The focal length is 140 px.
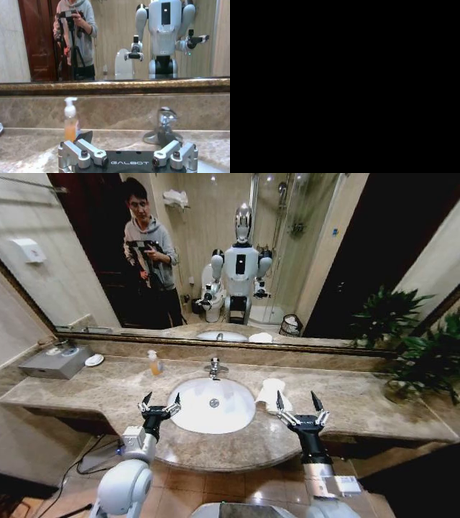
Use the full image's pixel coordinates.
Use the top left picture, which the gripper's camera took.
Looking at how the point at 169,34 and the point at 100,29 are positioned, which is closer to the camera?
the point at 169,34

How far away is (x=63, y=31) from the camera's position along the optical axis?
140.5 cm

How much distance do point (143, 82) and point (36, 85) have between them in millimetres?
429

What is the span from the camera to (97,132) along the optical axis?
0.54 metres

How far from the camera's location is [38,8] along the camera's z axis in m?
1.63

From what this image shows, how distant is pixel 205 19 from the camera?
1855 millimetres

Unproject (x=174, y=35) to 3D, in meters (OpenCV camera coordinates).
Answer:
(0.466, -0.298, 1.052)

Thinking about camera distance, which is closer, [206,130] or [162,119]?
[162,119]

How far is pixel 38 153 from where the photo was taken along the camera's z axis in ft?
1.53

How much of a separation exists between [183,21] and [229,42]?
798 mm

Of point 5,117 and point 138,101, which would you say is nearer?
point 138,101

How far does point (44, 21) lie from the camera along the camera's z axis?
1641 mm

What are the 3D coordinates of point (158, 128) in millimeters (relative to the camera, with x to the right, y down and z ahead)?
(140, 98, 430)

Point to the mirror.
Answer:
(108, 33)

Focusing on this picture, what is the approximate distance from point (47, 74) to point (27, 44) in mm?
698

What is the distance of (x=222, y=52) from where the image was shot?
153.2cm

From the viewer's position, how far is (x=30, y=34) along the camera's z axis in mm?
1534

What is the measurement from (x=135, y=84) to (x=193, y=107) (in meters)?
0.22
